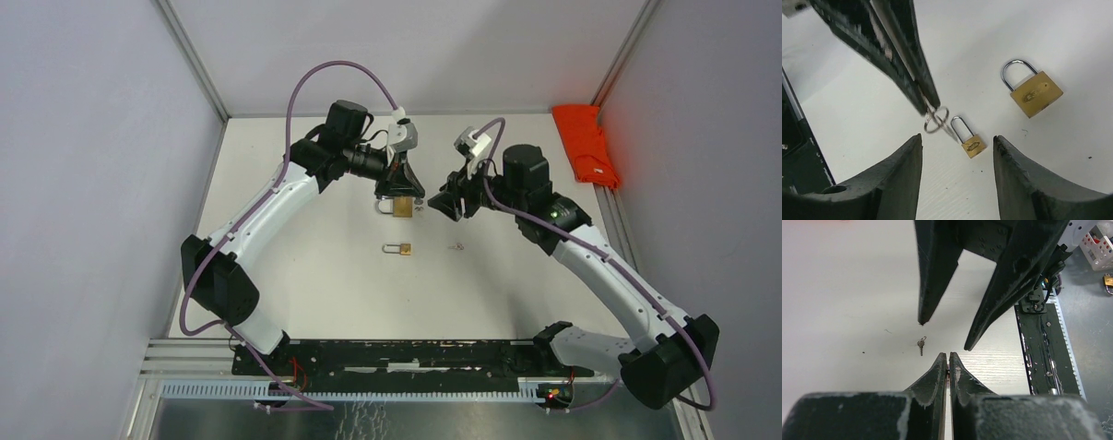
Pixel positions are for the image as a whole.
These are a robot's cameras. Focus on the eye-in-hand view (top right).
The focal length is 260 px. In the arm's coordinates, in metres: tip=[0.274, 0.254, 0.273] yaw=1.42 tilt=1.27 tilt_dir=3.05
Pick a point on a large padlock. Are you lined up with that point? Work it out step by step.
Large padlock: pixel (1031, 91)
Where the gripper would land, going straight down: (992, 185)
Offset right in the picture ≈ 0.072 m
Offset up in the picture ≈ 0.141 m
Picture right, in the arm's axes = (cos(yaw), sin(yaw)) = (cos(1.42), sin(1.42)) = (0.150, 0.989)
Picture up, in the arm's axes = (-sin(yaw), cos(yaw)) = (-0.989, 0.150)
Move = offset right · picture right + offset up · picture up = 0.072 · (0.150, 0.989) + 0.141 · (-0.989, 0.150) = (-0.129, 0.092) m
Goal = tip + move = (0.274, 0.254) + (-0.129, 0.092) = (0.145, 0.346) m
Length of the move = √((-0.129)² + 0.092²) = 0.158 m
Lined up (within 0.02 m)? 0.158 ≥ 0.02, so no
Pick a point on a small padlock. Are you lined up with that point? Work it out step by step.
Small padlock: pixel (969, 140)
Where the gripper would land, going straight down: (992, 185)
Offset right in the picture ≈ -0.030 m
Offset up in the picture ≈ 0.067 m
Picture right, in the arm's axes = (cos(yaw), sin(yaw)) = (cos(1.42), sin(1.42)) = (0.150, 0.989)
Picture up, in the arm's axes = (-sin(yaw), cos(yaw)) = (-0.989, 0.150)
Move = offset right · picture right + offset up · picture up = -0.030 · (0.150, 0.989) + 0.067 · (-0.989, 0.150) = (-0.071, -0.020) m
Goal = tip + move = (0.274, 0.254) + (-0.071, -0.020) = (0.203, 0.234) m
Length of the move = √((-0.071)² + (-0.020)²) = 0.074 m
Lined up (within 0.02 m)? 0.074 ≥ 0.02, so no
